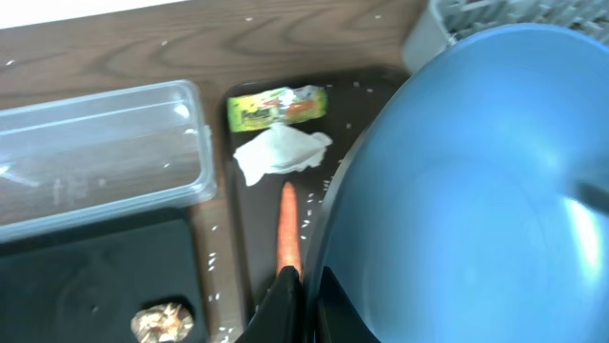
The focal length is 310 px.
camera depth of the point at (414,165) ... 13.1 cm
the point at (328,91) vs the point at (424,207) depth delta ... 33.1 cm
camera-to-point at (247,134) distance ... 44.1 cm
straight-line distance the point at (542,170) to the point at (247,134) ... 35.4 cm
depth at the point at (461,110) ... 13.3 cm
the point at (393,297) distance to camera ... 13.4 cm
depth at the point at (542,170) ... 15.8 cm
